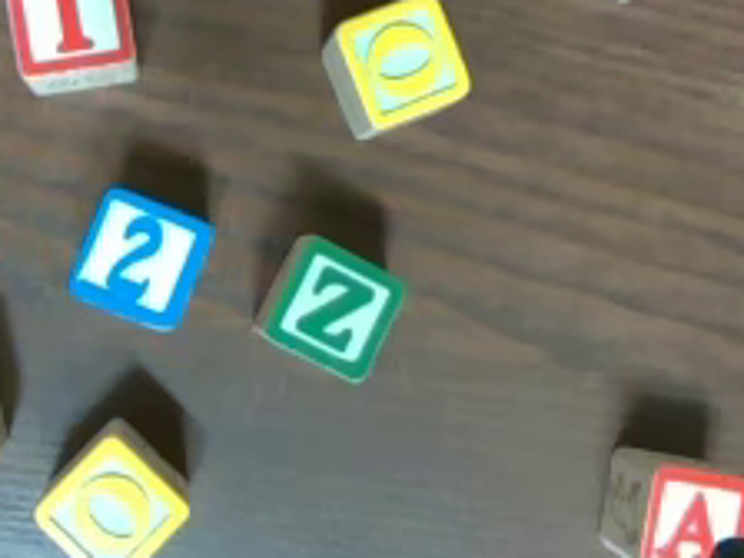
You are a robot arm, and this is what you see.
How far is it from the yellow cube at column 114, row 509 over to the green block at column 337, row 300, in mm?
78 millimeters
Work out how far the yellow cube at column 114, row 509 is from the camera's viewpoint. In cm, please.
27.5 centimeters
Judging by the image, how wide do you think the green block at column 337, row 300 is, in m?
0.032 meters
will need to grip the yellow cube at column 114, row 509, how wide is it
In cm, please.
3.3 centimeters
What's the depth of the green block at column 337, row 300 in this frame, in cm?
28.3 centimeters
